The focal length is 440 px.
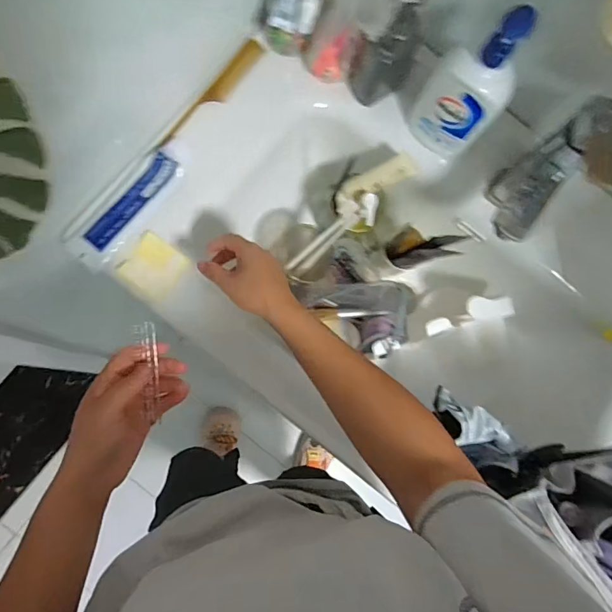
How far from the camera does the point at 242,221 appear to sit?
24.40 inches

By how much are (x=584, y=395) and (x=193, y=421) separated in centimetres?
95.8

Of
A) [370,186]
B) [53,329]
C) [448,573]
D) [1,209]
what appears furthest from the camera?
[53,329]

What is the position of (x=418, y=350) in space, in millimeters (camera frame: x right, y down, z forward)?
(173, 72, 681)

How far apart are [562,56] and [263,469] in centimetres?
114.1

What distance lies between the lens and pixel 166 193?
54.1 cm

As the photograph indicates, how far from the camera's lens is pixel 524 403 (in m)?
0.667

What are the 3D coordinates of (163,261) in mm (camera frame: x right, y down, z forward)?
(-178, -53, 542)

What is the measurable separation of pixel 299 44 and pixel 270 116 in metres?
0.095

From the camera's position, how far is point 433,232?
702 millimetres

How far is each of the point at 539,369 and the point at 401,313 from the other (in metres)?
0.234

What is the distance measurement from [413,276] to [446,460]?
0.440 metres

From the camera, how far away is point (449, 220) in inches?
26.67

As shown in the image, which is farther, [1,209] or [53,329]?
[53,329]

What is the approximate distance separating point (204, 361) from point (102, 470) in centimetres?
91.5

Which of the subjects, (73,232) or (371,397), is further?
(73,232)

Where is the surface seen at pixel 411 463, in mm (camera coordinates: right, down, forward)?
(85, 129, 352)

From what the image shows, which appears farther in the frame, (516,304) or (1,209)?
(516,304)

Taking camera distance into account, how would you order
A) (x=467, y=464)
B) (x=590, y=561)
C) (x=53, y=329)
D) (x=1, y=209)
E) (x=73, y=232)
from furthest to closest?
(x=53, y=329)
(x=73, y=232)
(x=590, y=561)
(x=1, y=209)
(x=467, y=464)

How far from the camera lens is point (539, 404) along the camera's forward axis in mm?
658

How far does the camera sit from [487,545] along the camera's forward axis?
0.864 ft

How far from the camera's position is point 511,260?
66.7 cm

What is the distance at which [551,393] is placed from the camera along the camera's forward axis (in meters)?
0.651
